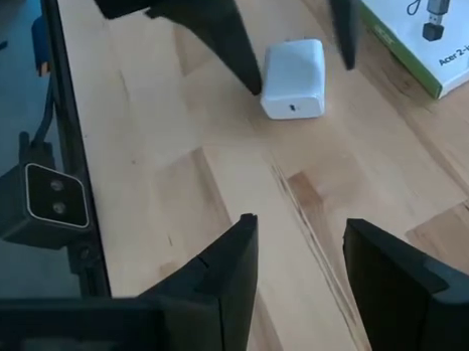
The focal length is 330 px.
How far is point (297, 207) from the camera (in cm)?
20.2
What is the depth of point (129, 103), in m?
0.275
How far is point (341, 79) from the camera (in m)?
0.227
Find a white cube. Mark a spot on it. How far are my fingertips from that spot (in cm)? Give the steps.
Where the fingertips would meet: pixel (304, 226), depth ≈ 10.9 cm
White cube: pixel (294, 78), depth ≈ 20.5 cm
Ahead = object depth - fingertip depth = 20.5 - 10.9 = 9.6 cm
Right of the fingertips ≈ 0.3 cm
Down from the fingertips ≈ -7.6 cm
Distance = √(ahead² + right² + down²) = √(9.6² + 0.3² + (-7.6)²) = 12.2 cm
